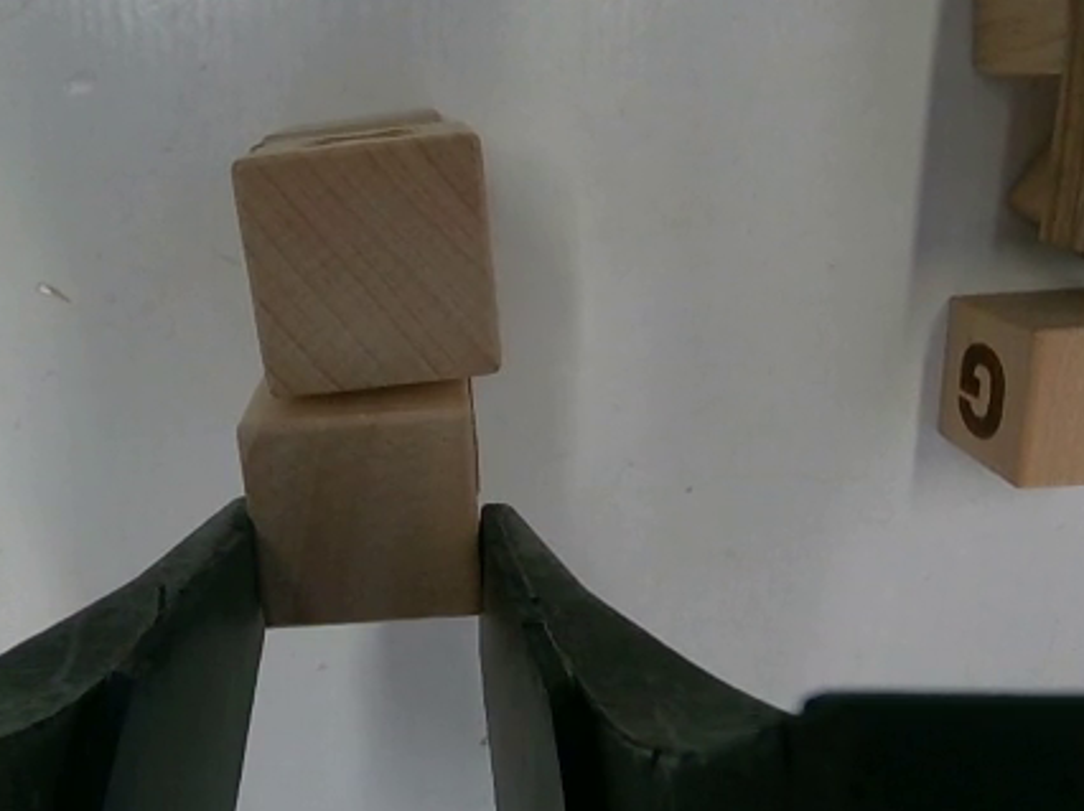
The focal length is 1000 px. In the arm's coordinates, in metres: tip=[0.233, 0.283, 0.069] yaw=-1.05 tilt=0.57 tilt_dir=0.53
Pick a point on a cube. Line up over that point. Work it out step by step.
Cube: pixel (1062, 385)
Going straight down, the gripper lands at: (371, 522)
Offset right in the picture ≈ 0.119 m
Offset up in the picture ≈ 0.012 m
Picture right, in the arm's axes = (cos(yaw), sin(yaw)) = (cos(-1.05), sin(-1.05)) = (0.498, -0.867)
Picture up, in the arm's axes = (-sin(yaw), cos(yaw)) = (0.867, 0.498)
Move = offset right × picture right + offset up × picture up = 0.119 × (0.498, -0.867) + 0.012 × (0.867, 0.498) = (0.070, -0.097) m
Target = tip + move = (0.233, 0.283) + (0.070, -0.097) = (0.303, 0.186) m
Distance to move = √(0.070² + (-0.097)²) = 0.120 m
Lined up before moving (within 0.02 m)? 0.120 ≥ 0.02, so no
